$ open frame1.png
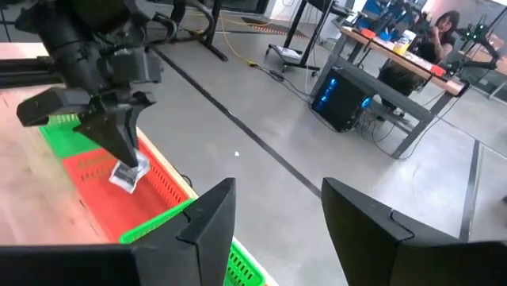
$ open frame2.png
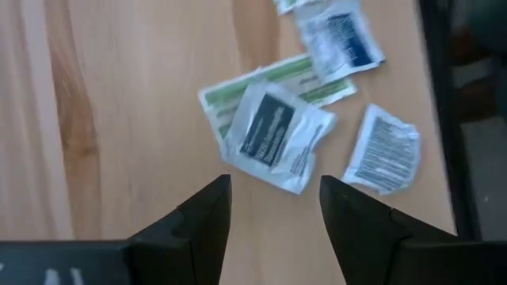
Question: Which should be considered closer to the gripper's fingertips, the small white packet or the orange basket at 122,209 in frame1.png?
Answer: The small white packet.

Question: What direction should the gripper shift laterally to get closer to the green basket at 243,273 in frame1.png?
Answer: Left.

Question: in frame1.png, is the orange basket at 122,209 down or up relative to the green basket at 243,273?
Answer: Up.

